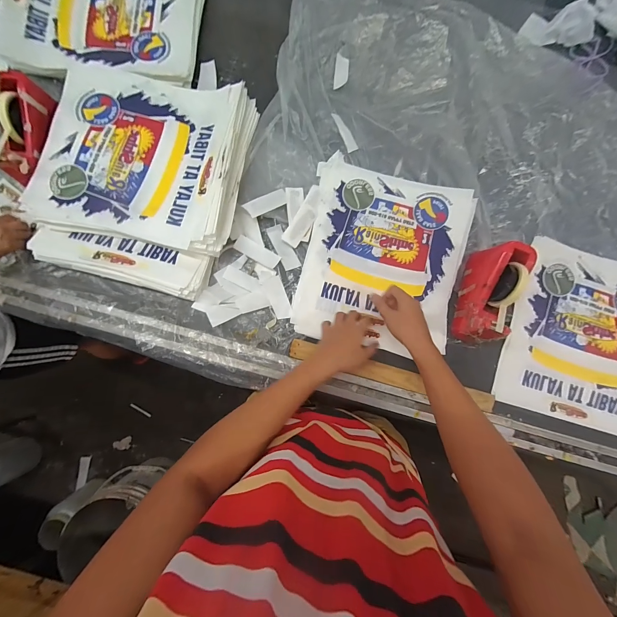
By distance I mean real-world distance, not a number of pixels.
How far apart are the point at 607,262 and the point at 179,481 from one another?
0.94 metres

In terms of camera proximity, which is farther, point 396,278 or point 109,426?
point 109,426

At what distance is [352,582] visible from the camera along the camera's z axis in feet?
0.79

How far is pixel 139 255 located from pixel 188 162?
0.21 meters

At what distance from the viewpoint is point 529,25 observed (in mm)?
770

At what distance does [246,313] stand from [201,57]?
0.62 metres

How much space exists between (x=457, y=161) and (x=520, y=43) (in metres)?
0.43

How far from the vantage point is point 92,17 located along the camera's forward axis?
620 mm

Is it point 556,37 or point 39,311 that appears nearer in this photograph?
point 39,311

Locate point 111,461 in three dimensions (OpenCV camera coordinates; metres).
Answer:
(-0.916, 0.706, 1.310)

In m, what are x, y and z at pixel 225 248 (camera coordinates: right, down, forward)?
(-0.182, -0.132, 0.617)

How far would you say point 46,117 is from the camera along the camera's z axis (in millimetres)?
563

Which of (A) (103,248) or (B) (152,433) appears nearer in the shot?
(A) (103,248)

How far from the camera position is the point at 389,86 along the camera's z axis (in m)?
0.71

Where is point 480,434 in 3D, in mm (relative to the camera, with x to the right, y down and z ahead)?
(226, 166, 392)

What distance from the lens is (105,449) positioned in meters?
1.33

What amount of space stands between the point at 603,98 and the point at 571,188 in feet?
0.92

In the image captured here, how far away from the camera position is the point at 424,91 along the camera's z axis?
0.71 meters

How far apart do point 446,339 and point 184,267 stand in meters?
0.58

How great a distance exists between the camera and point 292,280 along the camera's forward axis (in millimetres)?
629

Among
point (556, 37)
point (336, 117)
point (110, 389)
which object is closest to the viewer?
point (336, 117)

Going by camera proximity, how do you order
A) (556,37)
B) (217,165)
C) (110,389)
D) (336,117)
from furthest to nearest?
(110,389), (556,37), (336,117), (217,165)

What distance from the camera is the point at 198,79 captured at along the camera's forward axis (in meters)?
0.66
